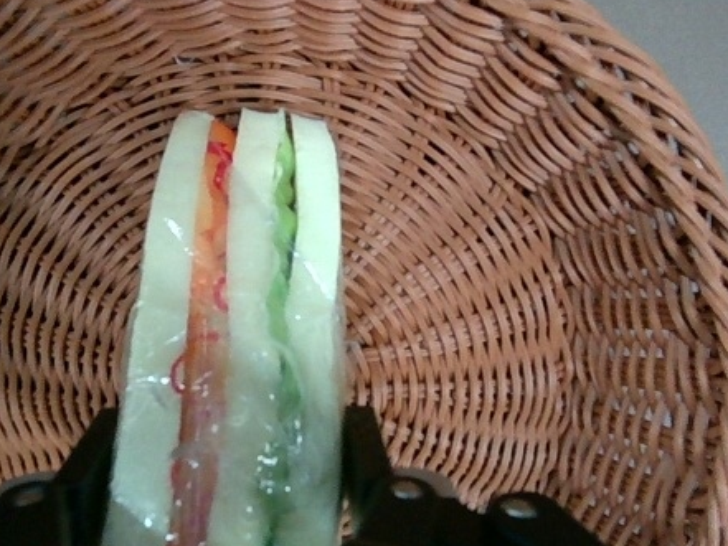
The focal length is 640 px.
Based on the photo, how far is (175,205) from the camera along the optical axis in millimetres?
168

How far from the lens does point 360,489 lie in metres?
0.129

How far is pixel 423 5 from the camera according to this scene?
17.0cm

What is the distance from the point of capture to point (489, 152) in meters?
0.211

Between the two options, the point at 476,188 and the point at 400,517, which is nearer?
the point at 400,517

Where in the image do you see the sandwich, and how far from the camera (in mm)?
(228, 378), 150 mm

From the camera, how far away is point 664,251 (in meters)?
0.186

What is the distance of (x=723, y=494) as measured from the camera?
0.188m

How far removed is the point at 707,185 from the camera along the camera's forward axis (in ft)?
0.568

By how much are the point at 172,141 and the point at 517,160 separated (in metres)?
0.106

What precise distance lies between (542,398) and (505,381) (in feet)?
0.049

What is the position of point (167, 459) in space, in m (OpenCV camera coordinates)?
(-0.044, 0.041, 0.142)

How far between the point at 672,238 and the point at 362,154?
93mm

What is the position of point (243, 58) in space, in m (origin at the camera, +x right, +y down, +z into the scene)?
(-0.038, -0.067, 0.195)

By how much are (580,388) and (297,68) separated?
0.143m

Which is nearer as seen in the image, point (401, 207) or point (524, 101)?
point (524, 101)

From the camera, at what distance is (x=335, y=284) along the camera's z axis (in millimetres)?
171

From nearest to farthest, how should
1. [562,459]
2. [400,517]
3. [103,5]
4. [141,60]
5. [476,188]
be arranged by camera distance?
[400,517]
[103,5]
[141,60]
[476,188]
[562,459]
